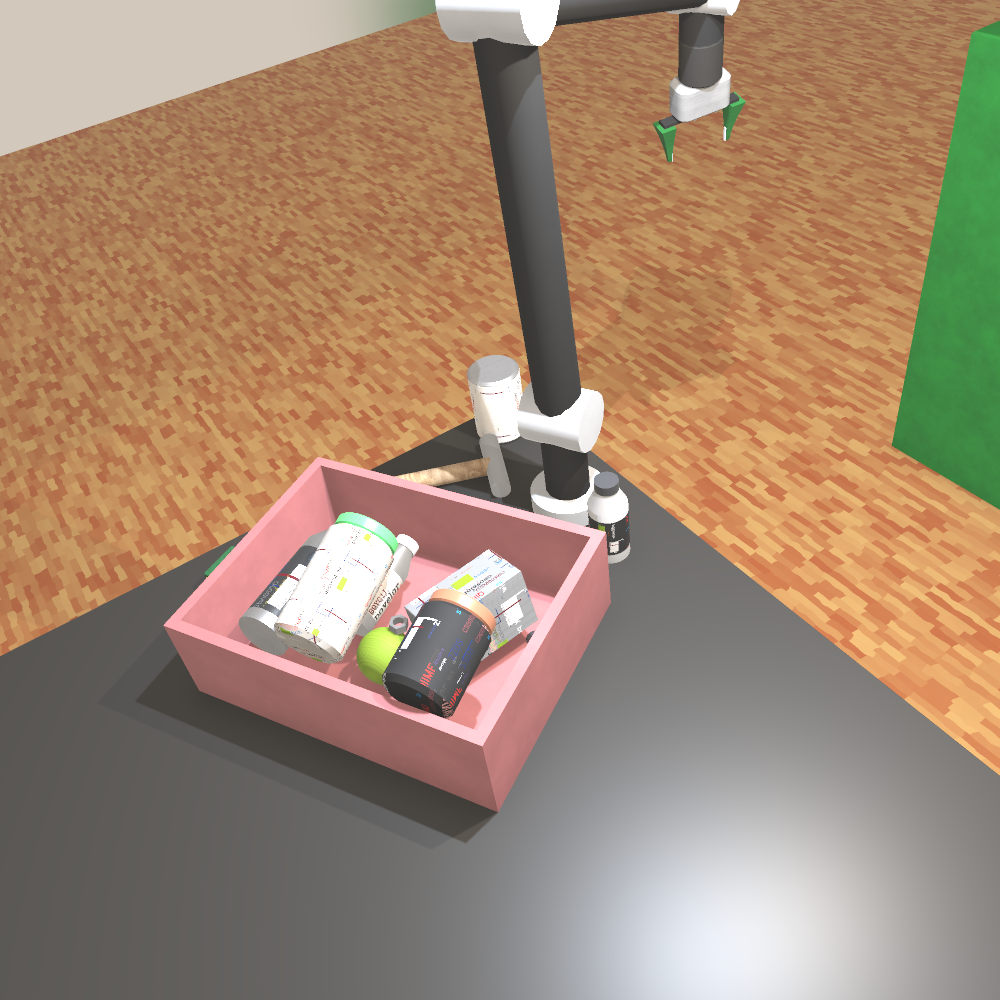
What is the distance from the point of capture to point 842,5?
489.0 cm

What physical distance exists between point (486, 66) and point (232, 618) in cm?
67.2

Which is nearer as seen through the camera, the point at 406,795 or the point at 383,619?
the point at 406,795

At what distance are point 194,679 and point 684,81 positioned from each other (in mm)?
999

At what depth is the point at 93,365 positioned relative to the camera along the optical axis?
3.25 meters

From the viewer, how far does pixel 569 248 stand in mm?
3434

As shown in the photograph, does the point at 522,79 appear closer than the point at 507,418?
Yes

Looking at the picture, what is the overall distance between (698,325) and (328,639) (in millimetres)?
2228

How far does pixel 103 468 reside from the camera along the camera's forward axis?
2828mm

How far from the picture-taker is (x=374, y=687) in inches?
44.16

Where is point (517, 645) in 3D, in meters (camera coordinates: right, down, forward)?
(0.020, 0.170, 1.141)

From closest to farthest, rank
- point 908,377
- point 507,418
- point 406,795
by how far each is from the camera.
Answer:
point 406,795
point 507,418
point 908,377

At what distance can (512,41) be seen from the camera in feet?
2.78

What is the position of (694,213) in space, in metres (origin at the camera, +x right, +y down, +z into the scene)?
(0.699, -1.030, 3.509)

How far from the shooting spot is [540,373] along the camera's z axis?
3.696 feet

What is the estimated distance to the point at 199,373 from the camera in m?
3.14

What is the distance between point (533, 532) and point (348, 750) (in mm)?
319
